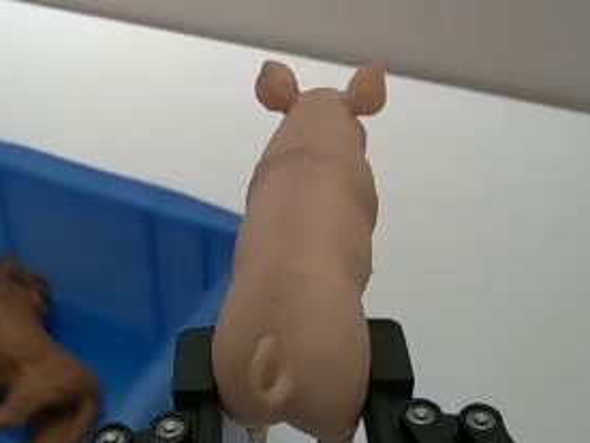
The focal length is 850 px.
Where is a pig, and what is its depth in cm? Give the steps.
Pixel: (306, 266)
Opposite edges: (234, 272), (369, 281)
Size in the image = √((369 - 234)² + (281 - 272)²) = 135 px
True size ≈ 2.5 cm
Distance = focal length · true size / size in the image = 850 · 2.5 / 135 = 15.7 cm
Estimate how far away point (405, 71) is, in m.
0.56
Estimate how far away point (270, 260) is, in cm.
15.2
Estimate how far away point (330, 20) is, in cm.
56.8
